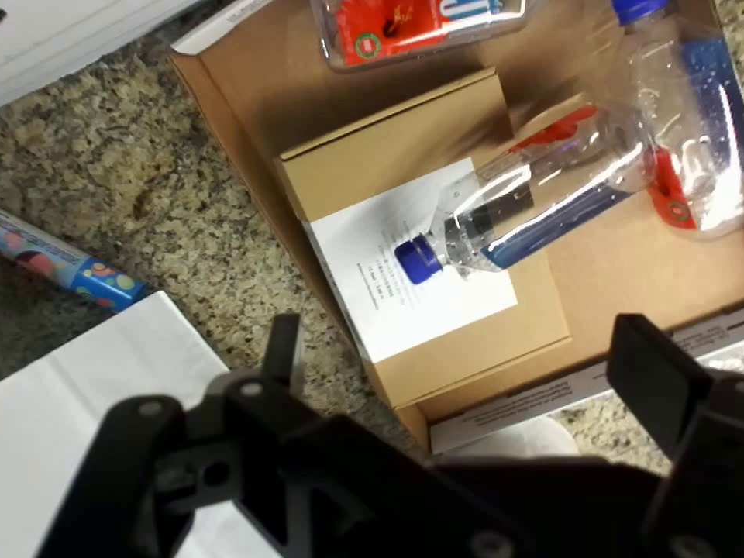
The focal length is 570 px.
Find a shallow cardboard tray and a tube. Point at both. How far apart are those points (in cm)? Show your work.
Shallow cardboard tray: at (637, 260), depth: about 46.0 cm
Tube: at (13, 233), depth: about 47.6 cm
Gap across the image: about 51.4 cm
Depth gap = 47.6 - 46.0 = 1.6 cm
Distance = sqrt(gap across the image^2 + depth gap^2) = sqrt(51.4^2 + 1.6^2) = 51.4 cm
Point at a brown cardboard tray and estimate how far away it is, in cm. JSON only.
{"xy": [676, 264], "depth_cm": 46.0}
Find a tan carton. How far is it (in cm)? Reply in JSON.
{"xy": [404, 147], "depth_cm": 41.0}
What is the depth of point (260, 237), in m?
0.492
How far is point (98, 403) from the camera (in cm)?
36.8
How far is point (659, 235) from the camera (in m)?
0.450
